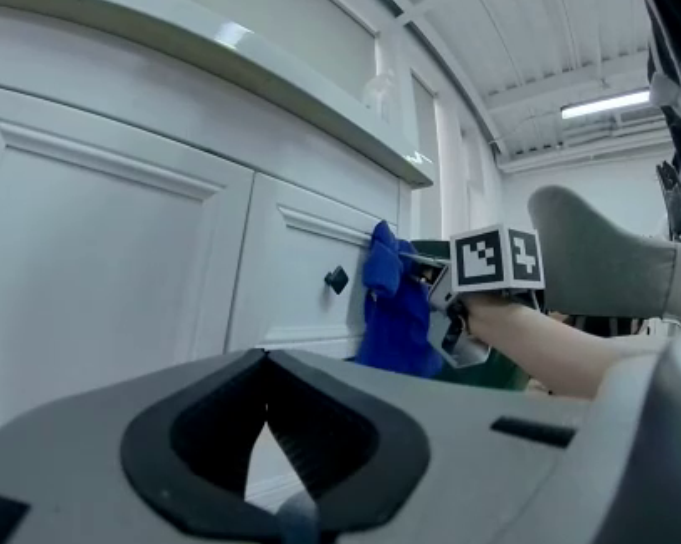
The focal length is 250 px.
Need depth of the cloth at (x=394, y=307) from the camera.
Answer:
about 15.6 inches
How far is pixel (x=343, y=163) from me, looking through this camera?
Answer:
about 14.1 inches
What's the z-distance of the cabinet at (x=69, y=260) from the camera?
Answer:
about 5.1 inches
